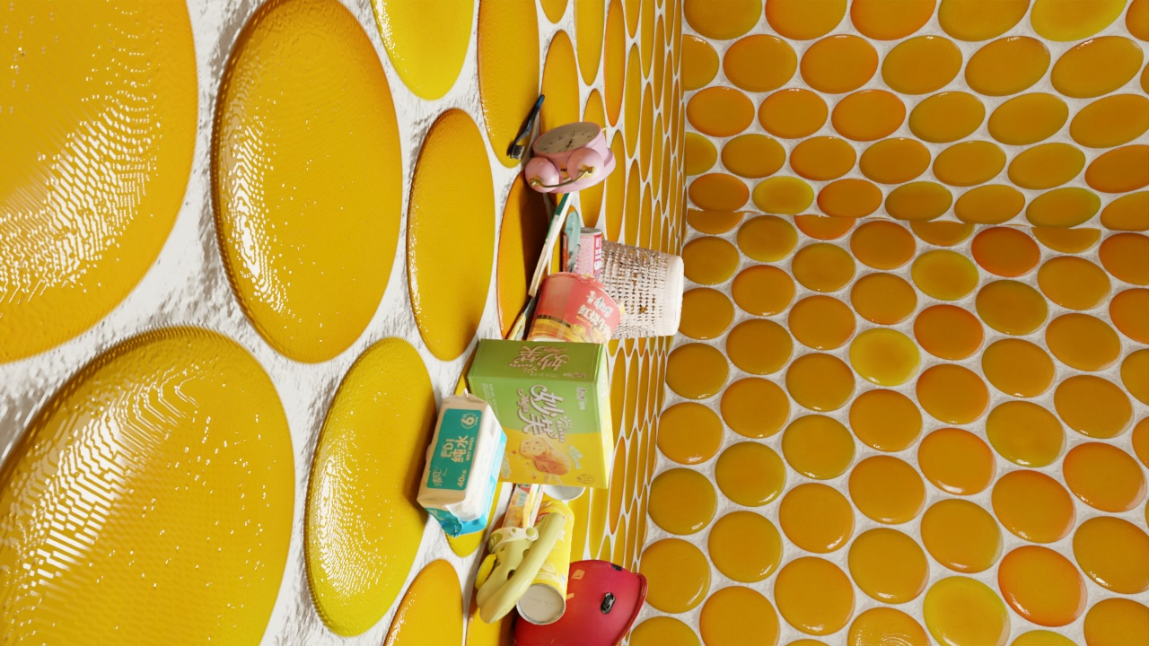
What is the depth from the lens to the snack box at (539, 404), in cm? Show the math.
Edge pixels: (541, 341), (542, 485)
Physical size across the view ~ 18.0 cm
Size in pixels = sqrt((542 - 541)**2 + (485 - 341)**2) = 144 px
Focal length ~ 820 px
Distance from the camera = focal length * physical size / size in pixels = 820 * 18.0 / 144 = 102.5 cm
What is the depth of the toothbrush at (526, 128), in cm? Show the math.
Edge pixels: (544, 96), (508, 157)
Physical size across the view ~ 9.7 cm
Size in pixels = sqrt((544 - 508)**2 + (157 - 96)**2) = 71 px
Distance from the camera = focal length * physical size / size in pixels = 820 * 9.7 / 71 = 112.0 cm
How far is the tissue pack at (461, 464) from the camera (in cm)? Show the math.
Edge pixels: (480, 398), (446, 534)
Physical size across the view ~ 15.0 cm
Size in pixels = sqrt((480 - 446)**2 + (534 - 398)**2) = 140 px
Distance from the camera = focal length * physical size / size in pixels = 820 * 15.0 / 140 = 87.9 cm
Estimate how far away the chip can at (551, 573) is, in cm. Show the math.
Edge pixels: (565, 502), (535, 625)
Physical size across the view ~ 18.9 cm
Size in pixels = sqrt((565 - 535)**2 + (625 - 502)**2) = 127 px
Distance from the camera = focal length * physical size / size in pixels = 820 * 18.9 / 127 = 122.0 cm
